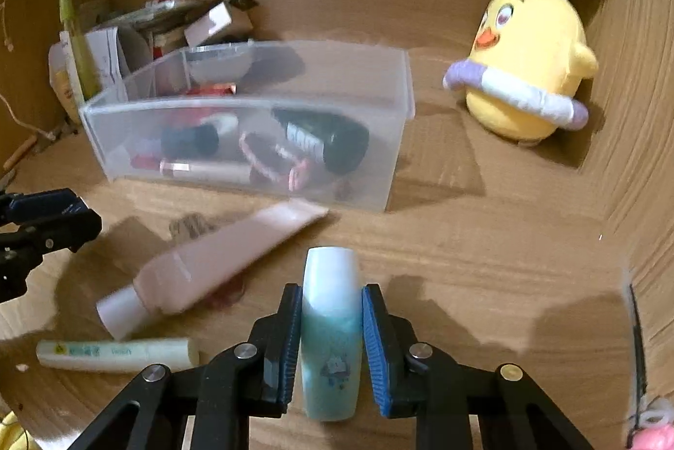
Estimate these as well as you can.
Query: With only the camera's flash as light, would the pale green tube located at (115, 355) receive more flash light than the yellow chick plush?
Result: yes
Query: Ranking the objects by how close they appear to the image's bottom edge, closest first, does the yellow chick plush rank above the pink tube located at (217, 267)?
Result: no
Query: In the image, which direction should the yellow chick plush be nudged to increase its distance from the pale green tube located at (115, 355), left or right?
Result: right
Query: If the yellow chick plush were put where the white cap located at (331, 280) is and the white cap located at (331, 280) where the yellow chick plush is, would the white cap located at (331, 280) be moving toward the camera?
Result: no
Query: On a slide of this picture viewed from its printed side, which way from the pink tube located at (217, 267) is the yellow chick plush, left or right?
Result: right
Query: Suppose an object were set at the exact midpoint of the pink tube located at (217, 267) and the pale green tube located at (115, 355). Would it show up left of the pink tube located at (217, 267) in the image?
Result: yes
